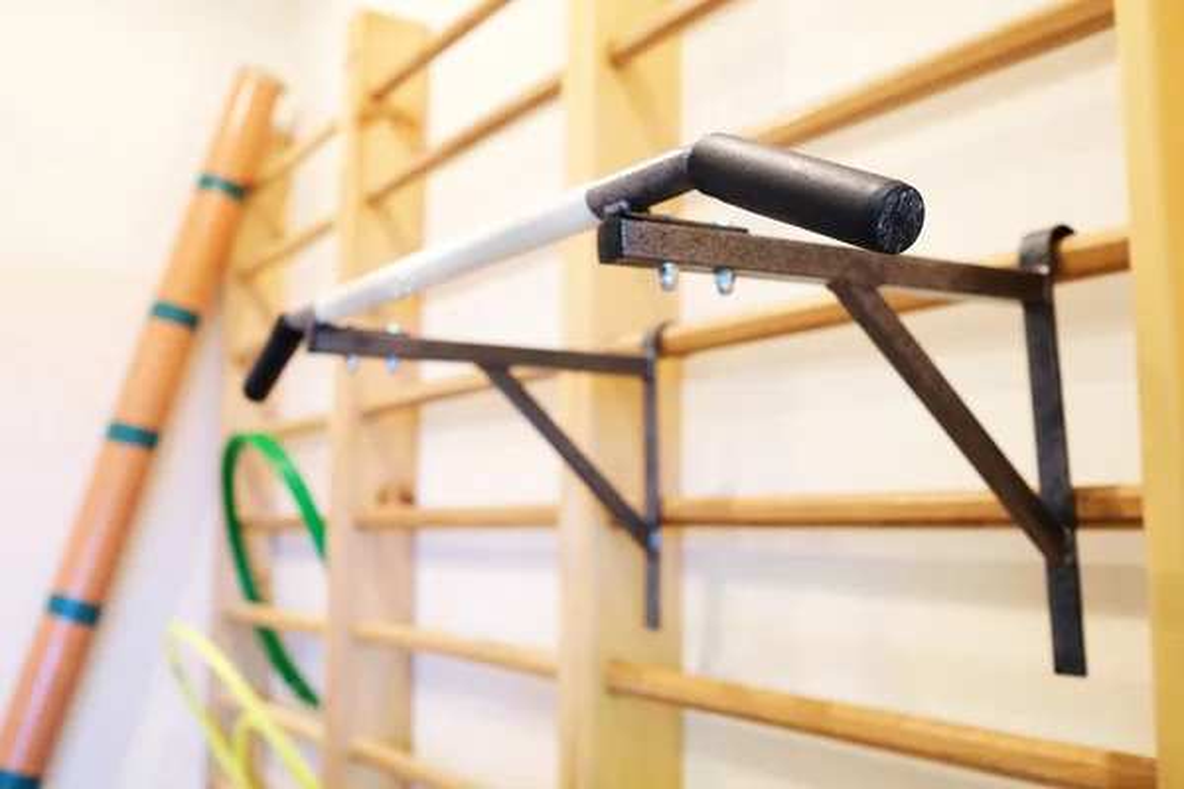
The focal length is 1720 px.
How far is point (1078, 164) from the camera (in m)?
2.126
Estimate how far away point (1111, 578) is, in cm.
203.8
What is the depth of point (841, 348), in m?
2.434
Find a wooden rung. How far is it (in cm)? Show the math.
Pixel: (892, 509)
Edge pixels: (664, 513), (1141, 505)
Size in pixels = sqrt((1141 - 664)**2 + (513 - 505)**2) = 477 px
Physical size ~ 59.1 cm
Depth = focal length * physical size / size in pixels = 1720 * 59.1 / 477 = 213.1 cm
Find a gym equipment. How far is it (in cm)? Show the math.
Pixel: (636, 188)
Edge pixels: (275, 324), (908, 188)
Size in pixels = sqrt((908 - 275)**2 + (324 - 188)**2) = 647 px
Physical size ~ 60.4 cm
Depth = focal length * physical size / size in pixels = 1720 * 60.4 / 647 = 160.6 cm
